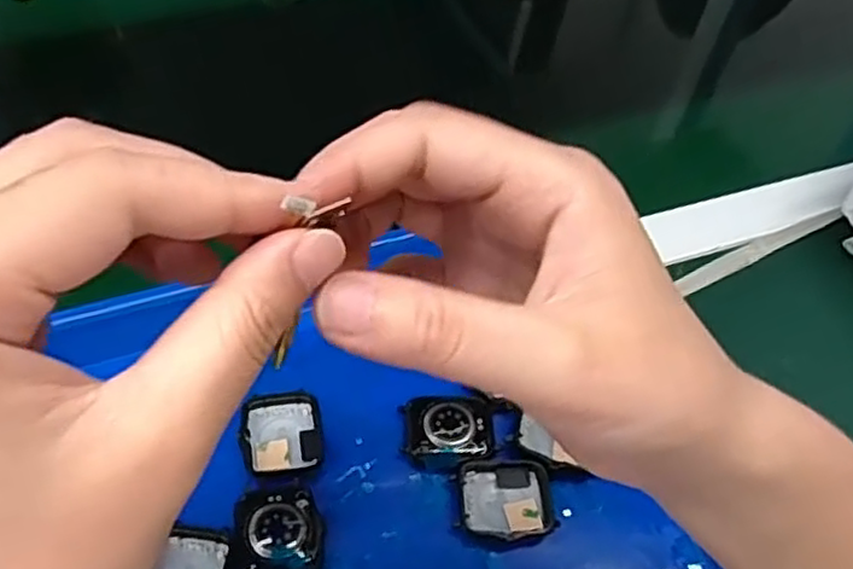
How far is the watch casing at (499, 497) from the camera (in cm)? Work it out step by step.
Endpoints: (457, 502), (551, 502)
True size ≈ 4.4 cm
Size in the image = 551 − 457 = 94 px
Focal length ≈ 770 px
Depth = focal length × true size / size in the image = 770 × 4.4 / 94 = 36.0 cm
